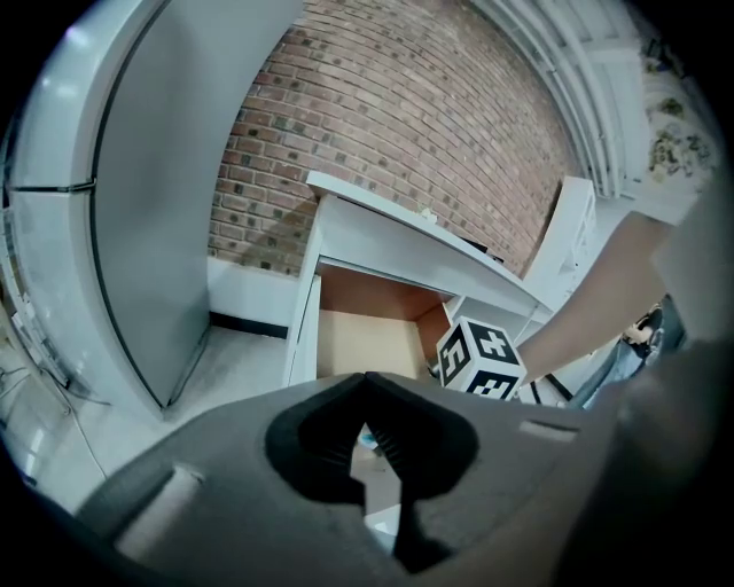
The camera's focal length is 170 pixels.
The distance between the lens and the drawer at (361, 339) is 35 cm.
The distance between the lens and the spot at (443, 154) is 68 cm.
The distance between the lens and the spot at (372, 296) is 33 cm.
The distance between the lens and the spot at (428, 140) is 64 cm.
